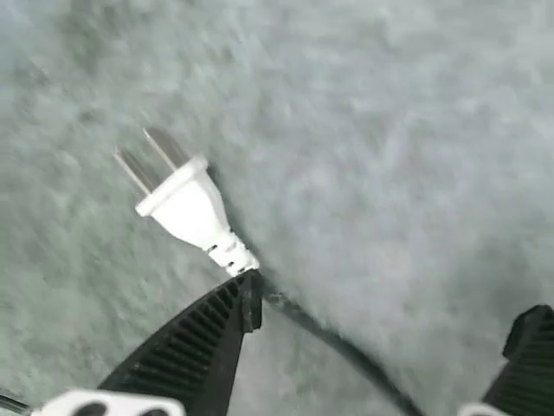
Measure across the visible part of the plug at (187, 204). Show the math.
Actual span ≈ 2.1 cm
Endpoints: (157, 221), (217, 189)
Span in the image = √((217 − 157)² + (221 − 189)²) = 68 px
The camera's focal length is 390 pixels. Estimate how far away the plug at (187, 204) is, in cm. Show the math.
Distance from the camera = focal length × actual span / span in the image = 390 × 2.1 / 68 = 12.0 cm
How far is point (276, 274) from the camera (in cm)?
13.3
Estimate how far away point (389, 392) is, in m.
0.14
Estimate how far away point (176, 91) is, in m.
0.12
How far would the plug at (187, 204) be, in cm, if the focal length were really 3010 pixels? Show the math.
Distance from the camera = focal length × actual span / span in the image = 3010 × 2.1 / 68 = 93.0 cm
